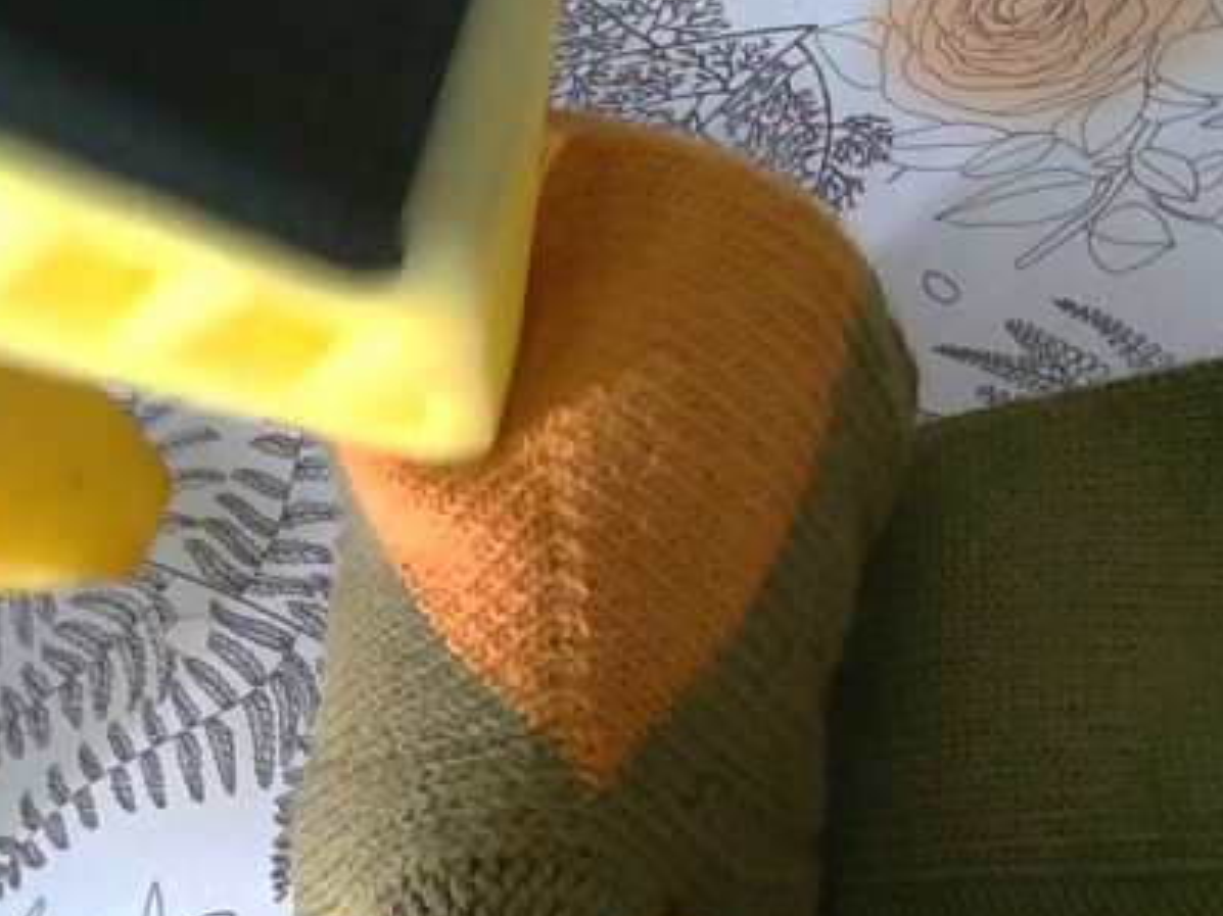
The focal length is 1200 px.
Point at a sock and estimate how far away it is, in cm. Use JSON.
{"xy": [583, 626], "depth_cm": 8.4}
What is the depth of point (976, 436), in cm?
12.1
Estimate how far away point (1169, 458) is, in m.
0.11
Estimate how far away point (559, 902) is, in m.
0.08
